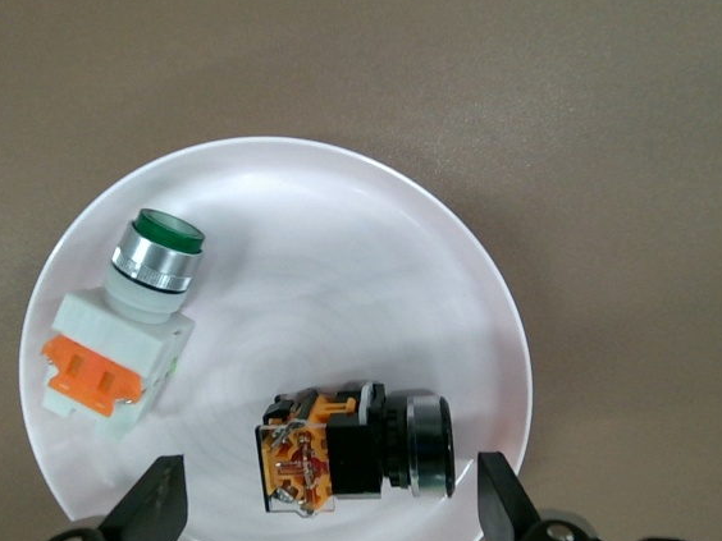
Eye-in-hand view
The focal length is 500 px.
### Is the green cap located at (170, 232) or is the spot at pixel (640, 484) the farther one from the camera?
the spot at pixel (640, 484)

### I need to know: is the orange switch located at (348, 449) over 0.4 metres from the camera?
no

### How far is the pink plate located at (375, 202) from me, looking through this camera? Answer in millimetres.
179 millimetres

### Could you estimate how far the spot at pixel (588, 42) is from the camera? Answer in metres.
0.173 metres

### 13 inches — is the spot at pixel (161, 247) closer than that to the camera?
yes

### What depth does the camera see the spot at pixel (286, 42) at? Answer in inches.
7.0 inches

